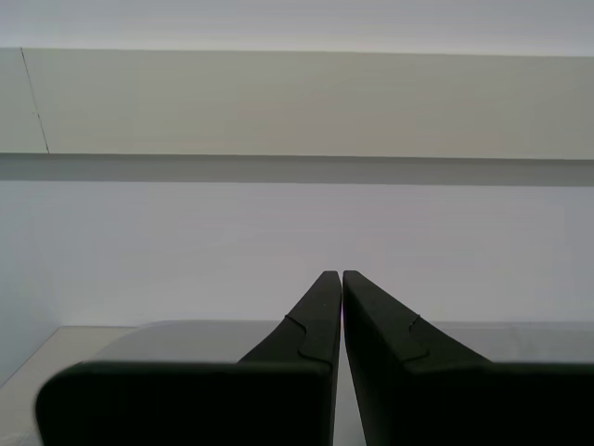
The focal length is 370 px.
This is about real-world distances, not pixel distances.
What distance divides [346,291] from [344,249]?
1.497ft

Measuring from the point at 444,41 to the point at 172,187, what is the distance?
0.388m

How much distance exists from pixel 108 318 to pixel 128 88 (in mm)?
370

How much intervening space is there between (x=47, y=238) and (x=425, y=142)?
1.780 ft

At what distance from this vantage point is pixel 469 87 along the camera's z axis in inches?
16.32

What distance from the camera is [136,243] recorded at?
0.535 metres

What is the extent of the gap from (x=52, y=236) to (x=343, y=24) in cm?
49.3

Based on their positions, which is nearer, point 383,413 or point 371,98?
point 383,413

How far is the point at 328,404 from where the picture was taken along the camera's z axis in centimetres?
3.7

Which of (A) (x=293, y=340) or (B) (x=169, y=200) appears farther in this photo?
(B) (x=169, y=200)

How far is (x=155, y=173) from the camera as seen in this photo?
49.5 cm

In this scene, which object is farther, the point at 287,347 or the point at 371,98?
the point at 371,98

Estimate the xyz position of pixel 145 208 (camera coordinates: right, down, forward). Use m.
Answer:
(-0.224, -0.026, 0.514)

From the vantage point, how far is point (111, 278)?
557 mm

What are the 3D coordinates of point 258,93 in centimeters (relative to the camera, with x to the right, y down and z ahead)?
(-5.1, -15.1, 41.4)

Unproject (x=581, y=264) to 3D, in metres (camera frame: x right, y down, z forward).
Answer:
(0.426, 0.057, 0.555)

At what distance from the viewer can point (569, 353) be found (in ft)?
1.737

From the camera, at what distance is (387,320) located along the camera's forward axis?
72mm

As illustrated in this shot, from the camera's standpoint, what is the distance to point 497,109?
0.425 m

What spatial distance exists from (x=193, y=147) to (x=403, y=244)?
32.2 centimetres

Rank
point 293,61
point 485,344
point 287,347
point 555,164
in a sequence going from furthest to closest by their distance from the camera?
point 485,344, point 555,164, point 293,61, point 287,347

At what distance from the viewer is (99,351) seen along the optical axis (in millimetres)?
525

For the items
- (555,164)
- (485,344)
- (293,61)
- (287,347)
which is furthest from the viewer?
(485,344)
